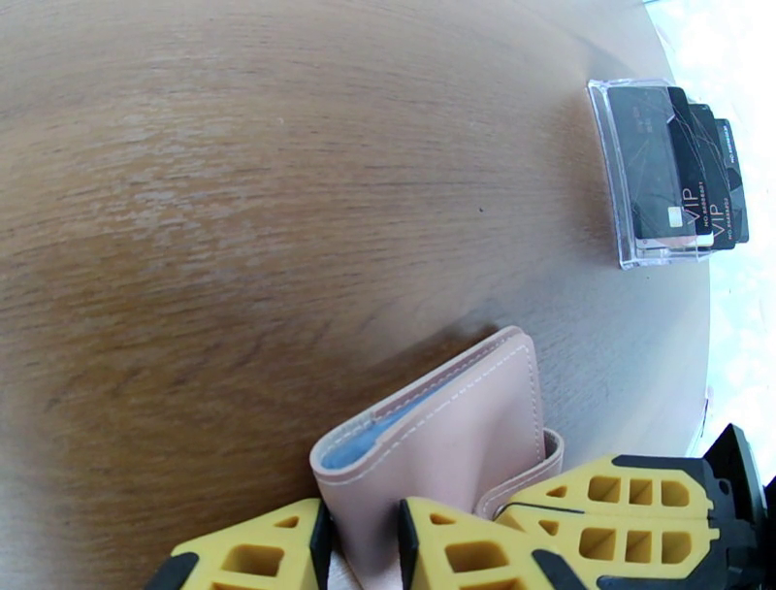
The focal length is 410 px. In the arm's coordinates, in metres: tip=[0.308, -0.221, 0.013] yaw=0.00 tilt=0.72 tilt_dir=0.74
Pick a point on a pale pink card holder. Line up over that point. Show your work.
Pale pink card holder: pixel (455, 426)
Going straight down, the gripper lands at: (382, 506)
Offset right in the picture ≈ 0.019 m
Offset up in the picture ≈ 0.019 m
Picture right, in the arm's axes = (cos(yaw), sin(yaw)) = (cos(0.00), sin(0.00)) = (1.000, 0.000)
Picture up, in the arm's axes = (-sin(yaw), cos(yaw)) = (0.000, 1.000)
Move = offset right × picture right + offset up × picture up = 0.019 × (1.000, 0.000) + 0.019 × (0.000, 1.000) = (0.019, 0.019) m
Goal = tip + move = (0.308, -0.221) + (0.019, 0.019) = (0.327, -0.202) m
Length of the move = √(0.019² + 0.019²) = 0.027 m
Lined up before moving (within 0.02 m)? 0.027 ≥ 0.02, so no
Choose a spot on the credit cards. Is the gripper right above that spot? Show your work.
Credit cards: pixel (679, 166)
Going straight down, the gripper lands at: (382, 506)
Offset right in the picture ≈ 0.164 m
Offset up in the picture ≈ 0.120 m
Picture right, in the arm's axes = (cos(yaw), sin(yaw)) = (cos(0.00), sin(0.00)) = (1.000, 0.000)
Picture up, in the arm's axes = (-sin(yaw), cos(yaw)) = (0.000, 1.000)
Move = offset right × picture right + offset up × picture up = 0.164 × (1.000, 0.000) + 0.120 × (0.000, 1.000) = (0.164, 0.120) m
Goal = tip + move = (0.308, -0.221) + (0.164, 0.120) = (0.472, -0.101) m
Length of the move = √(0.164² + 0.120²) = 0.203 m
Lined up (within 0.02 m)? 0.203 ≥ 0.02, so no
